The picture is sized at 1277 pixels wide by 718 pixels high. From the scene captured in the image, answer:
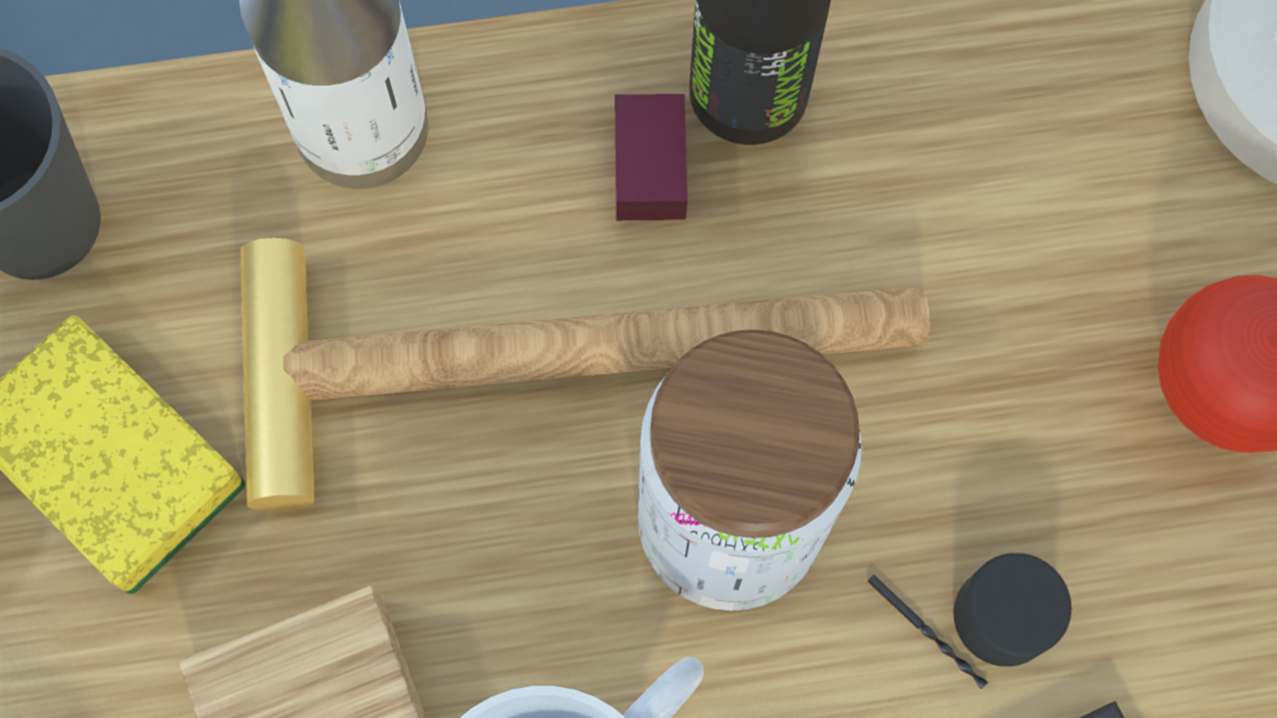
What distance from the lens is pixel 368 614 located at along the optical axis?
0.645 m

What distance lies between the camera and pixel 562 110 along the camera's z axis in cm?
75.1

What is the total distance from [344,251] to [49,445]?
0.478 ft

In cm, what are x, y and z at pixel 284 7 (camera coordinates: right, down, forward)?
(-12.8, -12.8, 61.4)

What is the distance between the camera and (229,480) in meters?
0.676

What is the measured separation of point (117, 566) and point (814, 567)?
27.7 centimetres

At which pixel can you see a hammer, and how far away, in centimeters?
(492, 354), 68.9 centimeters

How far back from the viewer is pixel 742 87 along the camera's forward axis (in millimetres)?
695

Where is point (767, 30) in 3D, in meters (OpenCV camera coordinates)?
(0.050, -0.127, 0.651)

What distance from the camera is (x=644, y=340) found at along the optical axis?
69.1 cm

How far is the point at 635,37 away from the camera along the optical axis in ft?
2.501

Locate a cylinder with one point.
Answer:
(1012, 609)

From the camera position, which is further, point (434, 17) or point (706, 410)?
point (434, 17)

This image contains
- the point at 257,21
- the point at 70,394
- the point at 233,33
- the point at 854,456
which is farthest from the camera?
the point at 233,33

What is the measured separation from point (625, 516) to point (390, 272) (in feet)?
0.482

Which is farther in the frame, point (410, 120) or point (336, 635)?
point (410, 120)

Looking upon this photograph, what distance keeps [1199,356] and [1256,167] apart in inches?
4.86

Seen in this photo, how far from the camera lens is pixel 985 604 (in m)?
0.652

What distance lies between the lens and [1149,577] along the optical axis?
688 mm
